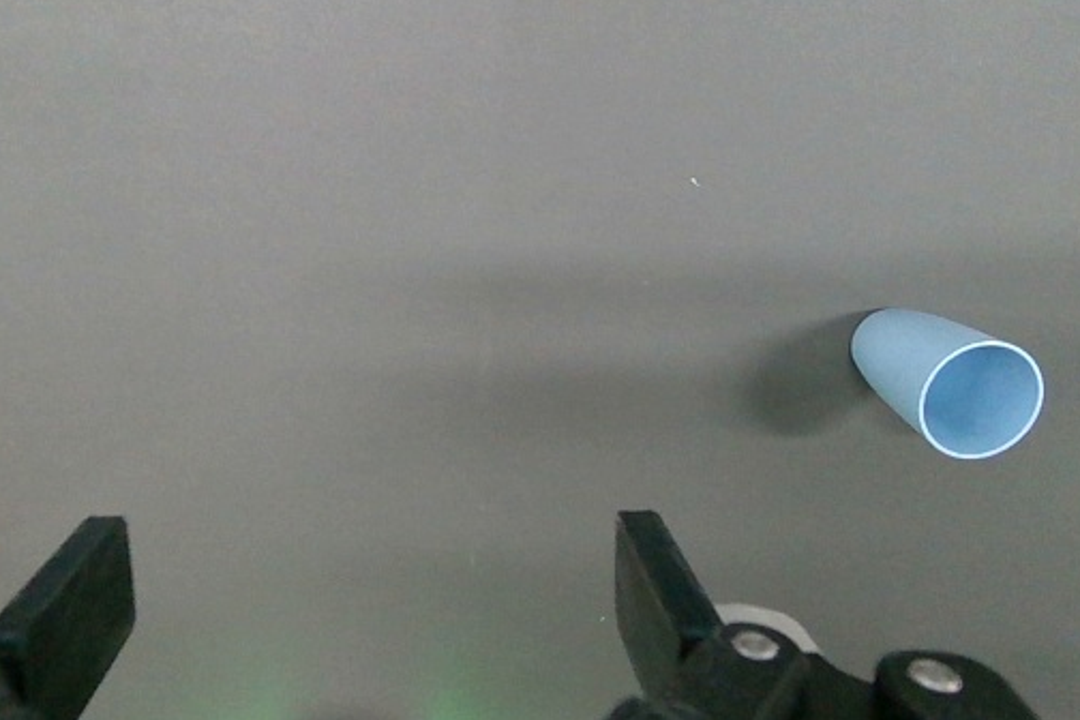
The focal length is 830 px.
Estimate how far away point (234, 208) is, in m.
0.558
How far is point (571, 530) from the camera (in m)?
0.631
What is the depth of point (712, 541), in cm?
63.9
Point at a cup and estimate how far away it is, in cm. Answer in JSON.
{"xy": [967, 388], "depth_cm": 56.8}
